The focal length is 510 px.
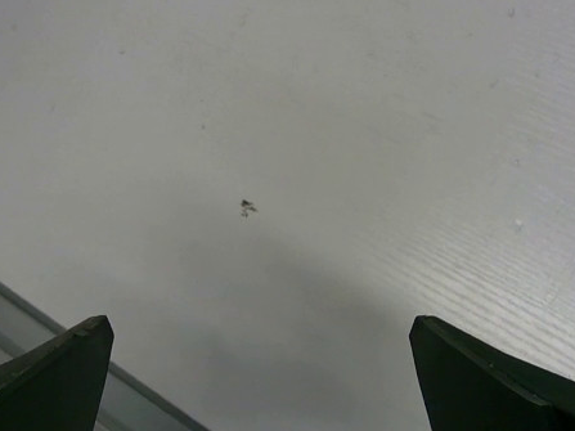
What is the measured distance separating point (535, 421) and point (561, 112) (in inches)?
8.50

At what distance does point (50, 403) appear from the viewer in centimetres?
10.4

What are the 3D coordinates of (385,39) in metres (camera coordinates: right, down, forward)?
(0.053, -0.095, 0.282)

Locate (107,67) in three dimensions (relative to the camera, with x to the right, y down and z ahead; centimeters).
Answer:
(-11.2, -9.2, 31.6)

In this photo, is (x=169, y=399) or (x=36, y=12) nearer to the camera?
(x=169, y=399)

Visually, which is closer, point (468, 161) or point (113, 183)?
point (468, 161)

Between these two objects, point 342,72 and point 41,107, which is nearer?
point 342,72

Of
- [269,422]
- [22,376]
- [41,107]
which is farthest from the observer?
[41,107]

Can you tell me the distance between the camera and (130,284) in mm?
287

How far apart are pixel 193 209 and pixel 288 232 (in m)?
0.057

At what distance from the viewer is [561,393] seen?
0.087m

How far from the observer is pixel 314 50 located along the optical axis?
289 millimetres

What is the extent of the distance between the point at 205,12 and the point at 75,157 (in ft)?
0.389

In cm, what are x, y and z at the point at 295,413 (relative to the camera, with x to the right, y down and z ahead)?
(0.4, 10.3, 25.6)

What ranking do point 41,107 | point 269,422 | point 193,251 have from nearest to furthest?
point 269,422 < point 193,251 < point 41,107

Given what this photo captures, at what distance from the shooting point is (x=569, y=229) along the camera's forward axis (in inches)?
9.67

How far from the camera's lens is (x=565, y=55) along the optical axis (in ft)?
0.857

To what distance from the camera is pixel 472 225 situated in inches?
10.03

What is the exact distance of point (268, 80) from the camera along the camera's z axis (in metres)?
0.292

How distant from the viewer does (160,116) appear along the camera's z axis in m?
0.302

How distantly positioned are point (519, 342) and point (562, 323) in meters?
0.022

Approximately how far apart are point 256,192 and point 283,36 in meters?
0.091

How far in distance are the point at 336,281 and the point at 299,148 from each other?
0.247 feet
